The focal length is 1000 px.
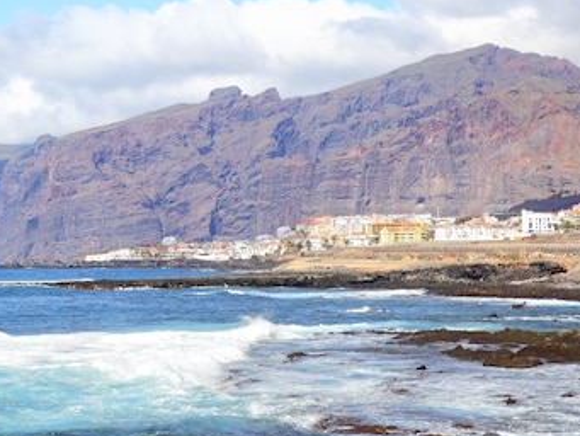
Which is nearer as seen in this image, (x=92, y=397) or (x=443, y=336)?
(x=92, y=397)

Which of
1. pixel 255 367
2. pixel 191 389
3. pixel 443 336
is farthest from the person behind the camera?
pixel 443 336

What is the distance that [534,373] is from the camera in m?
32.8

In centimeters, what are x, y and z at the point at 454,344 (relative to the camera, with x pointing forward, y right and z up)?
(4255, 684, -529)

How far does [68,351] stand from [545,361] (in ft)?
61.2

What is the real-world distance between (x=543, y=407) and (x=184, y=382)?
10779mm

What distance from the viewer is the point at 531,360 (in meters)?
35.6

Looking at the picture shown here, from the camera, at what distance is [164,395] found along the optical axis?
28.2 meters

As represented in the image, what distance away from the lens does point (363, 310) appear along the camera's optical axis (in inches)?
2830

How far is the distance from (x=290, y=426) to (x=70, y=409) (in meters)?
6.20

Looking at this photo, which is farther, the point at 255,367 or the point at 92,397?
the point at 255,367

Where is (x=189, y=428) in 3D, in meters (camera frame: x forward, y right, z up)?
(23.09, -2.33, -4.87)

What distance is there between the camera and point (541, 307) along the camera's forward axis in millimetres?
72017

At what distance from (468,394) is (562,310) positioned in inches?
1626

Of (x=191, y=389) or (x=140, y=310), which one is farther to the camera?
(x=140, y=310)

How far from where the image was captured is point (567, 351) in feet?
124

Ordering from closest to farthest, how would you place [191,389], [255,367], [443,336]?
[191,389] < [255,367] < [443,336]

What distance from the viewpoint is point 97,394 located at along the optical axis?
28238 millimetres

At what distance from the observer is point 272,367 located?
35.3 metres

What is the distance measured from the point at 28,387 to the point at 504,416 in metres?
13.8

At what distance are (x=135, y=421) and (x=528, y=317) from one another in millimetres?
40692

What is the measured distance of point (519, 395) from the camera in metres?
28.0

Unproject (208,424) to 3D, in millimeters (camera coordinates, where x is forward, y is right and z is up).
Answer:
(23492, -1926, -4866)
